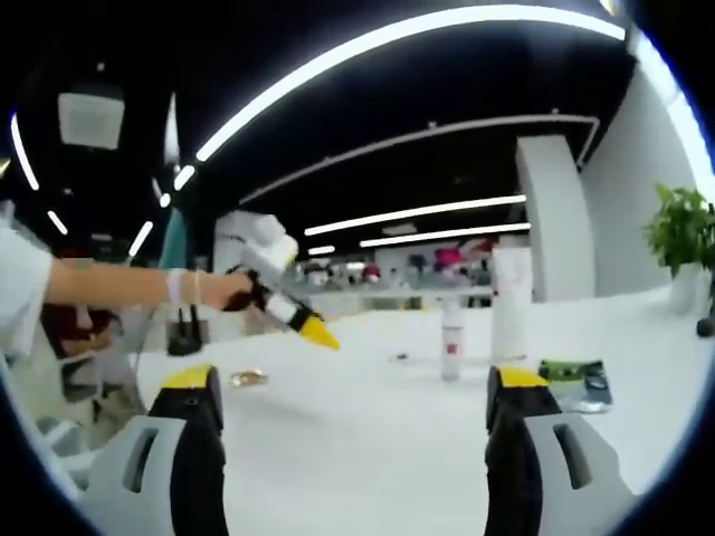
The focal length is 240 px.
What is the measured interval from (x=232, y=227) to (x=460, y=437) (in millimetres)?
5193

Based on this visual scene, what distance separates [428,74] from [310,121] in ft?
5.139

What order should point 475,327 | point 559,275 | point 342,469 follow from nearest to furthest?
point 342,469 → point 475,327 → point 559,275

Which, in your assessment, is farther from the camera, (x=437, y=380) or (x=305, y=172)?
(x=305, y=172)

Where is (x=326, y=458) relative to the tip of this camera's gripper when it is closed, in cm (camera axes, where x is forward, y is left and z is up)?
(3.1, 3.7, -11.4)

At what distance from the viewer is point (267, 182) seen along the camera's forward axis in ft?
13.228

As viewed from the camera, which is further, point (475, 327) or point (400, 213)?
point (400, 213)

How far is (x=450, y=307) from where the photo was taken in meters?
0.322

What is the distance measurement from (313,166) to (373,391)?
359.2cm

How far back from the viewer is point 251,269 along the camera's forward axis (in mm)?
306

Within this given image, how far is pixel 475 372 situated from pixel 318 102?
114.05 inches

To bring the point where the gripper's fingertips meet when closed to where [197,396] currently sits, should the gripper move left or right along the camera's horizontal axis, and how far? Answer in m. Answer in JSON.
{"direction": "left", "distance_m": 0.072}

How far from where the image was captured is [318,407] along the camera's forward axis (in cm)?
26.1

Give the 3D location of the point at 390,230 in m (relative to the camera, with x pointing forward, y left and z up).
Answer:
(5.208, -0.776, 0.819)

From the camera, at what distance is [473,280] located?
4086 mm

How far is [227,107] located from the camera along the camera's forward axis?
6.483 feet

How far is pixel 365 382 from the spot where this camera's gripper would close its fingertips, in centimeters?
24.5

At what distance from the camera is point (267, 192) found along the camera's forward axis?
4235 mm

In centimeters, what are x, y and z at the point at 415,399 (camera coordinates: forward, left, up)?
(26.9, -7.7, -17.2)

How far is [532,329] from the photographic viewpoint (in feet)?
1.628

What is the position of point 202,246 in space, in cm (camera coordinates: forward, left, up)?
(455.2, 344.5, 47.8)

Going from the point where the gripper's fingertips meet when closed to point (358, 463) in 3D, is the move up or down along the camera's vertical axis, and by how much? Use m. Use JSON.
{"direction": "down", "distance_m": 0.112}

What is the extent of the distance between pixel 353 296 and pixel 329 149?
7.047 ft

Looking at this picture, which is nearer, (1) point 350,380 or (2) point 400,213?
(1) point 350,380

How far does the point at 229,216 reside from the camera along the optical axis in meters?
4.522

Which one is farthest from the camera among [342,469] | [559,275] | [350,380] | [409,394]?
[559,275]

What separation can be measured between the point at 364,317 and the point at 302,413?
831 mm
